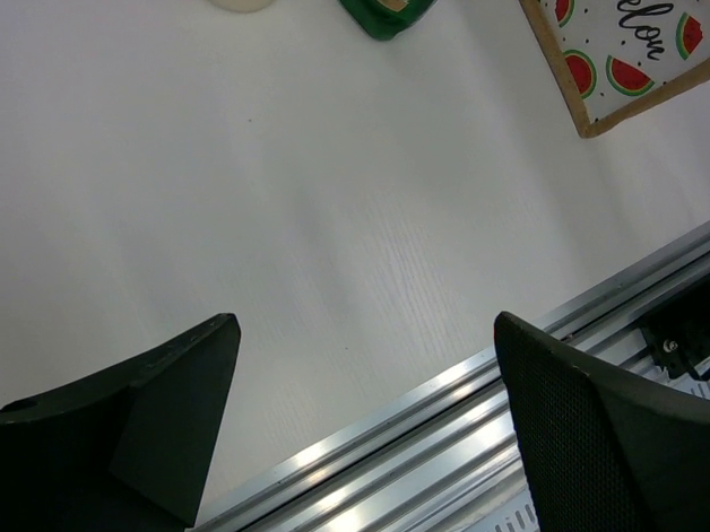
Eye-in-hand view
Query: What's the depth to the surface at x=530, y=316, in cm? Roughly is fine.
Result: Maybe 41 centimeters.
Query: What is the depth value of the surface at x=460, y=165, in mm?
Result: Close to 395 millimeters.
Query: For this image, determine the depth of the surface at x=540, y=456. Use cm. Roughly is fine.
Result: 11 centimeters from the camera.
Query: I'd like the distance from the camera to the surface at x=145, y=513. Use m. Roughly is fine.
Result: Roughly 0.09 meters from the viewpoint.
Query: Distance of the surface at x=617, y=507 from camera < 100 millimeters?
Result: Yes.
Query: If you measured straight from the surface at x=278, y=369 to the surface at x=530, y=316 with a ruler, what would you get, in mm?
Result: The distance is about 233 millimeters.
